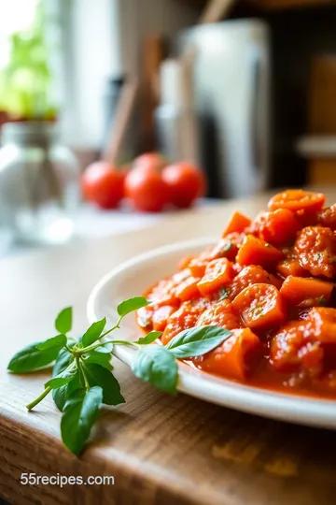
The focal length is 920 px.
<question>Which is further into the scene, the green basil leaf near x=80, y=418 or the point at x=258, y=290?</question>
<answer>point at x=258, y=290</answer>
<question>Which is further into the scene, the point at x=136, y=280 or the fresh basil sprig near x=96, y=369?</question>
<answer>point at x=136, y=280</answer>
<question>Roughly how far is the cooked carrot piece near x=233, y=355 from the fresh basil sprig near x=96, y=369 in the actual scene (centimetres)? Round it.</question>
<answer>8</answer>
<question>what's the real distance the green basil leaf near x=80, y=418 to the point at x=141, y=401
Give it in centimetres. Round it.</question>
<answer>6</answer>
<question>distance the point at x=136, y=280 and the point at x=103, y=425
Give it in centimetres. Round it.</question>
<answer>22</answer>
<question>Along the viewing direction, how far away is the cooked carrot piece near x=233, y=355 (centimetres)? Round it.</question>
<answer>54</answer>
